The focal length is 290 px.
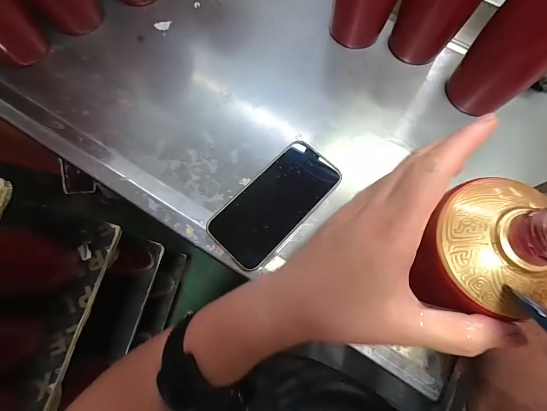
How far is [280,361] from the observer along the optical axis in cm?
36.7

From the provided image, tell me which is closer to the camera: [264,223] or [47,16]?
[264,223]

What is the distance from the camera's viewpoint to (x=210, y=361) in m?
0.194

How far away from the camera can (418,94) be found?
1.297 ft

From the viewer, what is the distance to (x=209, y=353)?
0.196m

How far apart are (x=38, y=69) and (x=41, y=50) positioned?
0.084 ft

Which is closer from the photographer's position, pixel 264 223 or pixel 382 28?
pixel 264 223

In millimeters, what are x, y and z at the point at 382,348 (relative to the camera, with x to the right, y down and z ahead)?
(110, 144, 295)

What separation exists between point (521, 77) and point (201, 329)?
41.4 cm

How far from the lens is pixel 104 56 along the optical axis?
0.397 m

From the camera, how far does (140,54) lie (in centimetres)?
40.4

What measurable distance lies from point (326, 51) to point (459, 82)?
17.9cm

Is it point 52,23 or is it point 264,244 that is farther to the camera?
point 52,23

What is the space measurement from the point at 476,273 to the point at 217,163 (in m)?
0.284

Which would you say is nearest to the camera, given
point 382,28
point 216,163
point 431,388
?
point 431,388

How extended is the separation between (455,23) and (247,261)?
375 millimetres

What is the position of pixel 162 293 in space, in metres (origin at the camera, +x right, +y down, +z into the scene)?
(-0.286, 0.226, 0.759)

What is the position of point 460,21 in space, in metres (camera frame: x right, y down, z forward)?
(0.225, -0.221, 0.353)

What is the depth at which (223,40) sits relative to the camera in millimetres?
418

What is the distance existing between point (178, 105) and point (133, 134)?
0.222 feet

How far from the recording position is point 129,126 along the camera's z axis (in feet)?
1.216

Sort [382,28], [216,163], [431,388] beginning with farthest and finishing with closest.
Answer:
[382,28] → [216,163] → [431,388]

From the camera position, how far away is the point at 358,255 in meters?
0.162
